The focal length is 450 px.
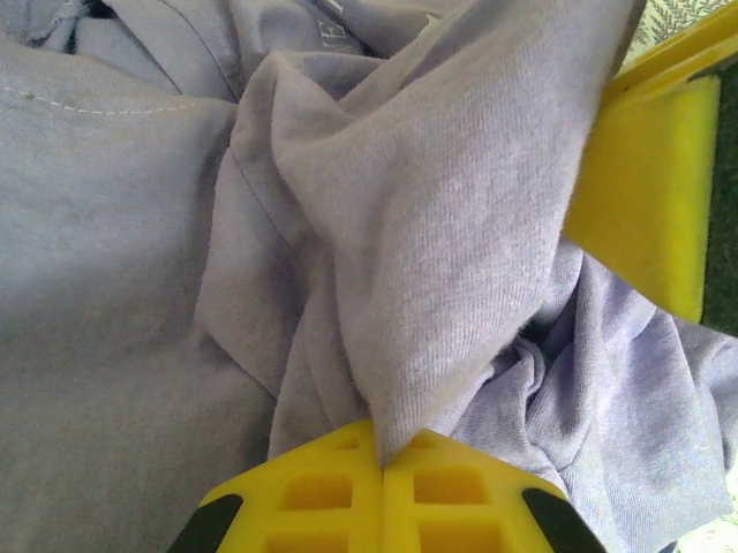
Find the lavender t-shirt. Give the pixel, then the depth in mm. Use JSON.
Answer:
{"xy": [173, 300], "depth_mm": 126}

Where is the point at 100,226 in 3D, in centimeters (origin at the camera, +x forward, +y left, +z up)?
(11.7, 7.1, 1.3)

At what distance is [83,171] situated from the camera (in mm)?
113

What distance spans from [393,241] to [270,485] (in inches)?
1.62

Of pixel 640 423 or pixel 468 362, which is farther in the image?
pixel 640 423

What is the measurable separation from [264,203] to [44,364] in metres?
0.07

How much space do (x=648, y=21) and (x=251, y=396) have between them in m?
0.39

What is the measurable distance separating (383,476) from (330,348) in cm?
3.3

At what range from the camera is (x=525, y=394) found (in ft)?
0.37

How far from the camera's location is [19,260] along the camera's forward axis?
107mm

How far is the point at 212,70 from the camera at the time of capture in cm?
14.1

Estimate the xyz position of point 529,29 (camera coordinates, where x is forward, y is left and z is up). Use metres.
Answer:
(0.062, -0.022, 0.035)

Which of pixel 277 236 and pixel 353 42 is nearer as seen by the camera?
pixel 277 236

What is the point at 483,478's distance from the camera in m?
0.07

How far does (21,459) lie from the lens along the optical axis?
100 mm

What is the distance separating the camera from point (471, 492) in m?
0.07

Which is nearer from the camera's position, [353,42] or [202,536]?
[202,536]

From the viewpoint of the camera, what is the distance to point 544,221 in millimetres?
65
